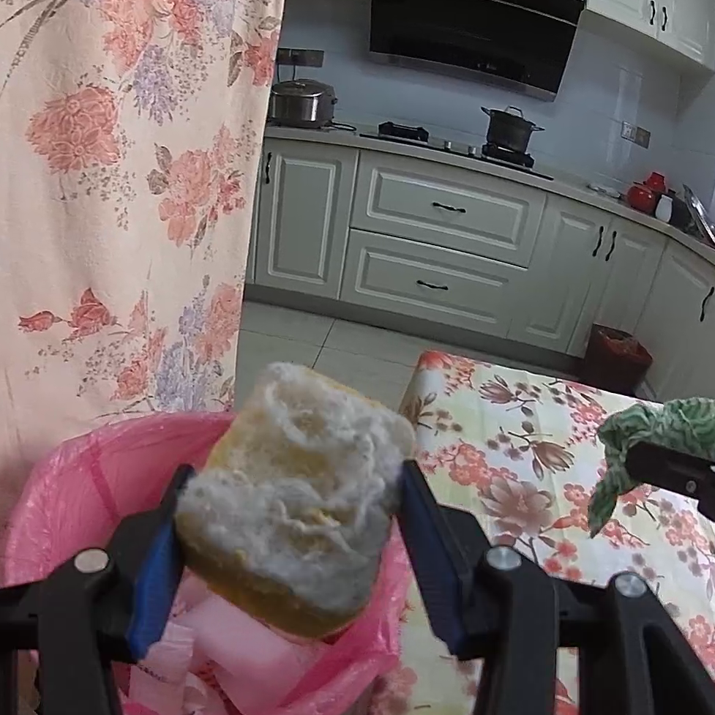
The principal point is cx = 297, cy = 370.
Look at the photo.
- From the gripper camera's point of view, where exactly is the worn sponge? Please answer with x, y, z in centimeters using the axes x right, y forward, z up.
= (-0.4, 9.8, -3.6)
